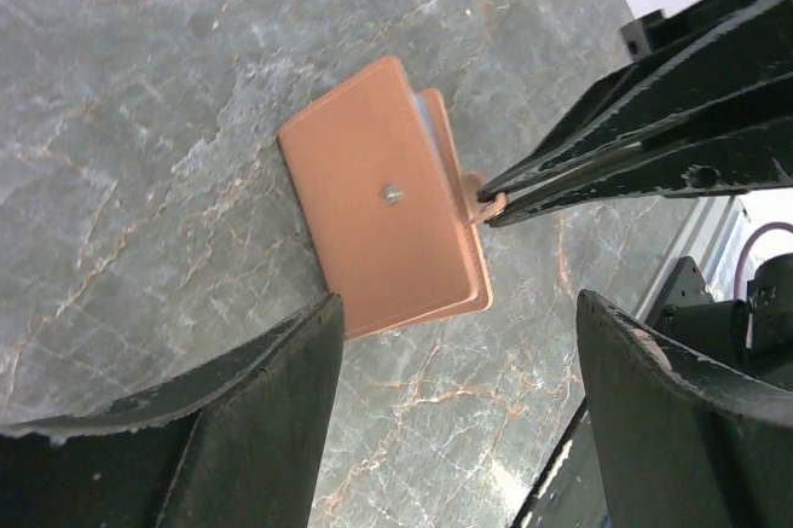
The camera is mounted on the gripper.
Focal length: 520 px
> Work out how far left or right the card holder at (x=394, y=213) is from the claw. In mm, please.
That's 27 mm left.
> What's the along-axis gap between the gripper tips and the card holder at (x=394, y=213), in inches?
About 2.6 in.
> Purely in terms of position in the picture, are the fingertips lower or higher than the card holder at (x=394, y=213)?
The fingertips are lower in the picture.
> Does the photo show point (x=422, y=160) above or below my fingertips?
In the photo, point (x=422, y=160) is above the fingertips.
